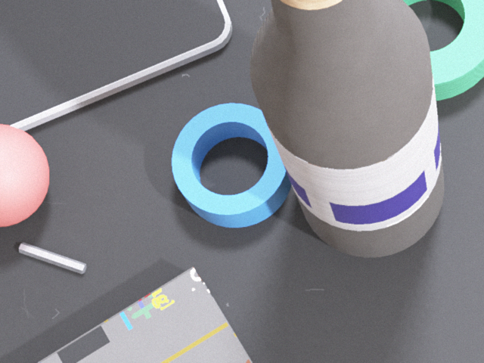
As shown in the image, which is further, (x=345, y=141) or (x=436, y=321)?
(x=436, y=321)

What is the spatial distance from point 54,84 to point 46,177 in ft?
0.16

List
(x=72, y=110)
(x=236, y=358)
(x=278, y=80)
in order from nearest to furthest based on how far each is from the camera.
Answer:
(x=278, y=80)
(x=236, y=358)
(x=72, y=110)

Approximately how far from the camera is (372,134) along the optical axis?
502mm

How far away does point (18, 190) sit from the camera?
0.63 meters

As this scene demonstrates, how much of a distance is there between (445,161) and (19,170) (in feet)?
0.57

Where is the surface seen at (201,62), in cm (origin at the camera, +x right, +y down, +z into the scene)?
(-1.8, -5.2, 67.3)

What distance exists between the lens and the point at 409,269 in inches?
24.83

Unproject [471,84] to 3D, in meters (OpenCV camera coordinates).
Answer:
(0.096, -0.040, 0.648)

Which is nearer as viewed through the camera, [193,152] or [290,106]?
[290,106]

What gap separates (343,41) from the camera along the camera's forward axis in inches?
18.17

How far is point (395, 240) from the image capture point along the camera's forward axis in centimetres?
61.8

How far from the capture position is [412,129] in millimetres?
519

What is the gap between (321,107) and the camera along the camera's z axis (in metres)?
0.49

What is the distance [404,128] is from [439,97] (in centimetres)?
14.1

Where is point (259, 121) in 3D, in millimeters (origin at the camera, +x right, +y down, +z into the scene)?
(7, -25, 640)

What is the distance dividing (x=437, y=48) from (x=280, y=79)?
0.18 meters

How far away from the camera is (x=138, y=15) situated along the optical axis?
67.6 centimetres

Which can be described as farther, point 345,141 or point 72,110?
point 72,110

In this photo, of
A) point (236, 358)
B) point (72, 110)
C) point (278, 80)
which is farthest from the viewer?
point (72, 110)

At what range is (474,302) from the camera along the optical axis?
2.042 feet

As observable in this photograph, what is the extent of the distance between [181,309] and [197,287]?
0.01 meters

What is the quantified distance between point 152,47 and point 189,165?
6.2 cm
